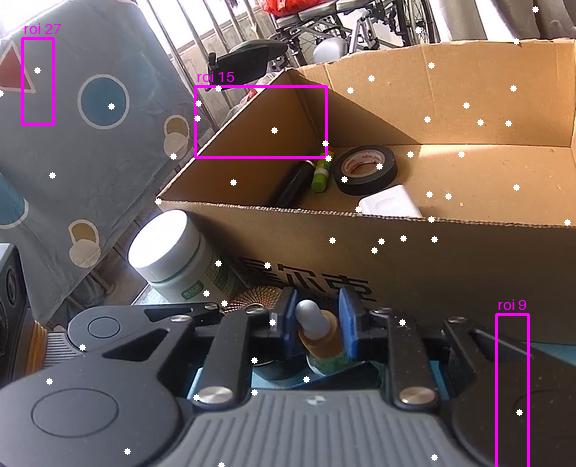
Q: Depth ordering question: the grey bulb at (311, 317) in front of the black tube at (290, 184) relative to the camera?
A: yes
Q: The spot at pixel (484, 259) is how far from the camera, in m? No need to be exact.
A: 0.13
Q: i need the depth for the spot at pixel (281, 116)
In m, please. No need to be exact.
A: 0.36
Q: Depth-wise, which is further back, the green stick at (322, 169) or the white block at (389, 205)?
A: green stick
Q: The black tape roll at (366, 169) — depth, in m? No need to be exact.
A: 0.35
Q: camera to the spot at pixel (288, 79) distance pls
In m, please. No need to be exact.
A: 0.36
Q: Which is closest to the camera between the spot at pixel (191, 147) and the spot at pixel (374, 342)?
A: spot at pixel (374, 342)
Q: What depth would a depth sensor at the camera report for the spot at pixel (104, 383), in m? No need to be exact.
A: 0.06
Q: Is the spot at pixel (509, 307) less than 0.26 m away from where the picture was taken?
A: yes
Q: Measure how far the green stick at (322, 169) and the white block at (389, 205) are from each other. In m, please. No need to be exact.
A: 0.11
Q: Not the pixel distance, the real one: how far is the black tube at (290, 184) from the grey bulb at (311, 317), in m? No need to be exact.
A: 0.25
